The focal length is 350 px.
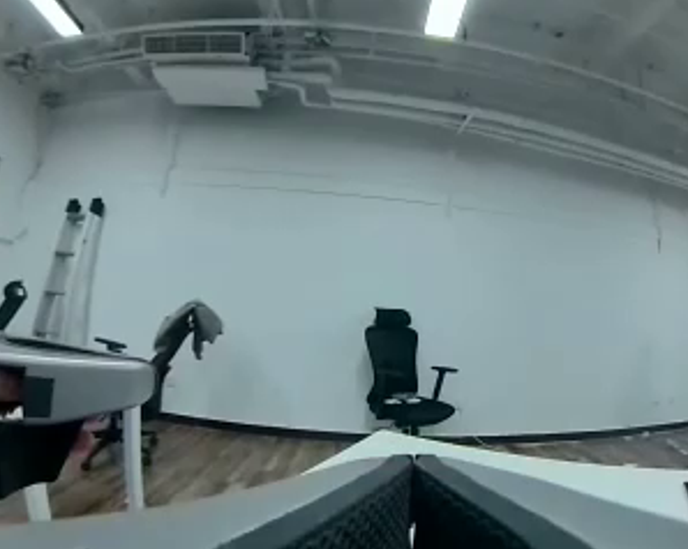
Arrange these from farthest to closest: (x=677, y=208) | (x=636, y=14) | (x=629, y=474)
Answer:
(x=677, y=208) > (x=636, y=14) > (x=629, y=474)

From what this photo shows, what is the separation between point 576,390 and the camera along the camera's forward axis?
8.733ft

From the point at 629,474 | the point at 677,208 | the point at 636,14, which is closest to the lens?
the point at 629,474

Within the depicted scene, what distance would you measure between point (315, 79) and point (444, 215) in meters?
1.518

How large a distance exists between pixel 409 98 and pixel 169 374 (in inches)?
116.28

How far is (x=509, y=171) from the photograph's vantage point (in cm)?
290.7

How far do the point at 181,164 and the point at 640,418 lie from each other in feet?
16.710

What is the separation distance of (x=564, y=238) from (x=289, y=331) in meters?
2.602

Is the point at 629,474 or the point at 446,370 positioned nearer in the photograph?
the point at 629,474

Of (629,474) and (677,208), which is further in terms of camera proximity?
(677,208)

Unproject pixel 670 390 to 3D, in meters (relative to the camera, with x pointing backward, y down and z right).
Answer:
(-2.558, 1.249, 3.377)

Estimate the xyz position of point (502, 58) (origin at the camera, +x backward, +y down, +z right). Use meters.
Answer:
(-2.417, -1.814, 1.230)

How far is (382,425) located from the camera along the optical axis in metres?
2.717

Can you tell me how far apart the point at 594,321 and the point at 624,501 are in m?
2.868

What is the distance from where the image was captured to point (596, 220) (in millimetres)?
2818

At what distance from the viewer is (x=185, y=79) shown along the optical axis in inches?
101.84

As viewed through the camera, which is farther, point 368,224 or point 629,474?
point 368,224

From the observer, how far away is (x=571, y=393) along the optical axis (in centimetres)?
266.2

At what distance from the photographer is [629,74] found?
238.7 cm

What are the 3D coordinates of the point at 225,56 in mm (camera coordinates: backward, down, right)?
(-2366, -1595, -928)

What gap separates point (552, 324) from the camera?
273.6 centimetres

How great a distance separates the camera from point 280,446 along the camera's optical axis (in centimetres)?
257.7

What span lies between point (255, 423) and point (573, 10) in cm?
432.1
